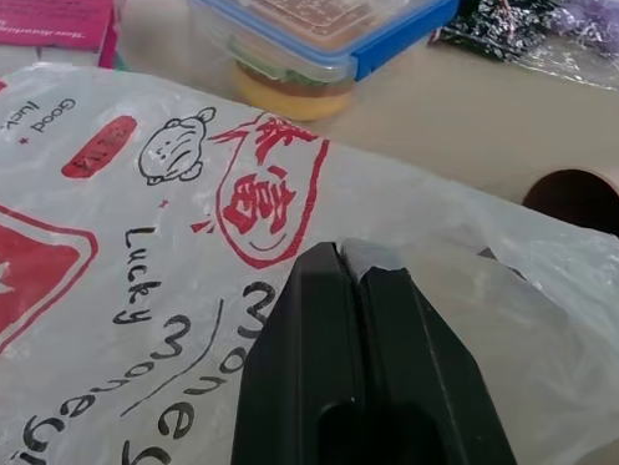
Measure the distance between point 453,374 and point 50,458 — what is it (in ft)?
0.274

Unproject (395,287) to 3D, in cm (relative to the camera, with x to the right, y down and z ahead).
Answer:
(1.3, 0.8, 7.6)

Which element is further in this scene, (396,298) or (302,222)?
(302,222)

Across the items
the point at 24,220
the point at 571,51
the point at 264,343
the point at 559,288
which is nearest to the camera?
the point at 264,343

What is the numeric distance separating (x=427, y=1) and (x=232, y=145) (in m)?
0.268

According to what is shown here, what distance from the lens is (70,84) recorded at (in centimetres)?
19.2

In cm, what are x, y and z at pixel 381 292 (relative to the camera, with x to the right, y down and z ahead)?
(1.1, 0.9, 7.5)

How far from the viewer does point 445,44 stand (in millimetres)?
471

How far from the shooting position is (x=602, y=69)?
45.4 centimetres

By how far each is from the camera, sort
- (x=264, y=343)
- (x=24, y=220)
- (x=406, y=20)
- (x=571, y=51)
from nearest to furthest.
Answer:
(x=264, y=343) < (x=24, y=220) < (x=406, y=20) < (x=571, y=51)

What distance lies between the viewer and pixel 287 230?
0.133 m

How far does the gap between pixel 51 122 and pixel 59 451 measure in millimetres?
128

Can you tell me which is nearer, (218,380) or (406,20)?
(218,380)

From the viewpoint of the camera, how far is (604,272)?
0.107 m

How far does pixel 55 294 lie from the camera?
13.2 centimetres

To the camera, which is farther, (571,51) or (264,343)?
(571,51)

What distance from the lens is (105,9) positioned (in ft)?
0.998

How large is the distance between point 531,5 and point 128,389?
1.671 ft

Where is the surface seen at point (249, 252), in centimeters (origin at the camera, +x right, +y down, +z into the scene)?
(-1.6, 0.5, 13.2)

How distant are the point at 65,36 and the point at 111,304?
0.221 m

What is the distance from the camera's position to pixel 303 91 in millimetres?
323

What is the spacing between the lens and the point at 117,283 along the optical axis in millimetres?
134

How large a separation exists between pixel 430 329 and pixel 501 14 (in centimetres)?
48.0
